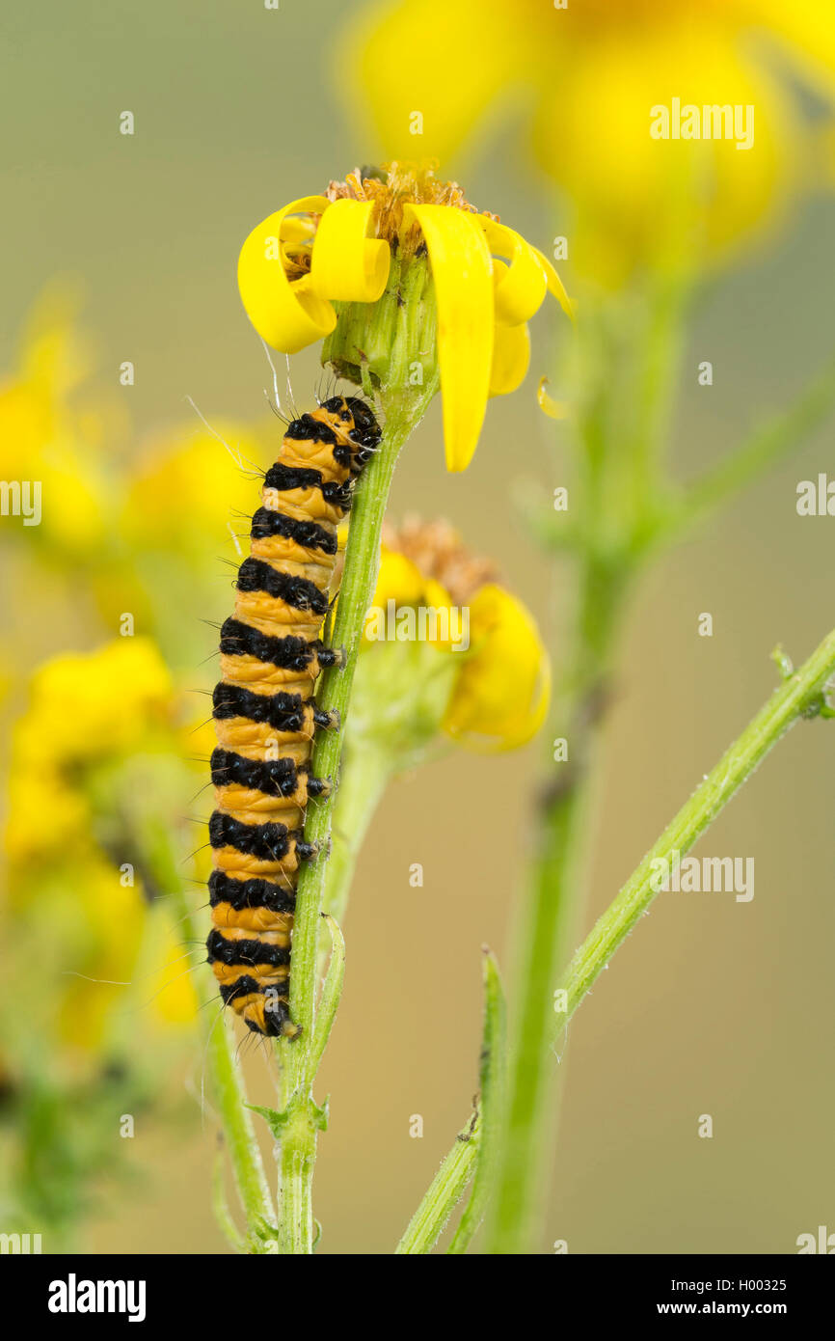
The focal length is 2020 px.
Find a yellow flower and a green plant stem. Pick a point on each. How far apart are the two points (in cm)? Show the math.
Yellow flower: pixel (382, 265), depth ≈ 7.5 cm
Green plant stem: pixel (318, 819), depth ≈ 7.8 cm
Offset in the image plane ≈ 2.1 cm
Depth offset = 7.8 - 7.5 = 0.3 cm
Straight-line distance = sqrt(offset in the image plane^2 + depth offset^2) = sqrt(2.1^2 + 0.3^2) = 2.1 cm
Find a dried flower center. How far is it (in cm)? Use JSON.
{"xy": [399, 195], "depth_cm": 7.6}
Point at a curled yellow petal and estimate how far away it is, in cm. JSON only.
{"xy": [460, 322], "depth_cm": 7.1}
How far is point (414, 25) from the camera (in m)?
0.10
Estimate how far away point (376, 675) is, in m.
0.10
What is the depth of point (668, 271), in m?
0.07
